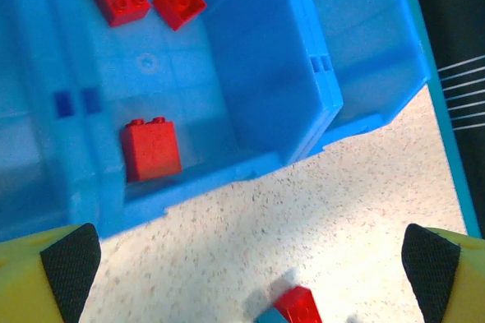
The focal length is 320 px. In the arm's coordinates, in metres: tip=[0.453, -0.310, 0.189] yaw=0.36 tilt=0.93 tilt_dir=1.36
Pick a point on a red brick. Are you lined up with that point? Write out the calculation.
Red brick: at (300, 306)
Where the gripper would land if it went straight down: (134, 226)
Error right in the image ≈ 0.161 m
Error up in the image ≈ -0.072 m
Image right, in the arm's axes = (cos(yaw), sin(yaw)) = (cos(0.36), sin(0.36)) = (0.936, 0.352)
Image up, in the arm's axes = (-sin(yaw), cos(yaw)) = (-0.352, 0.936)
Move = error right × image right + error up × image up = 0.161 × (0.936, 0.352) + (-0.072) × (-0.352, 0.936) = (0.176, -0.011) m
Goal = tip + move = (0.453, -0.310) + (0.176, -0.011) = (0.629, -0.321) m
Distance to move = √(0.176² + (-0.011)²) = 0.176 m
Lined up (within 0.02 m)? 0.176 ≥ 0.02, so no
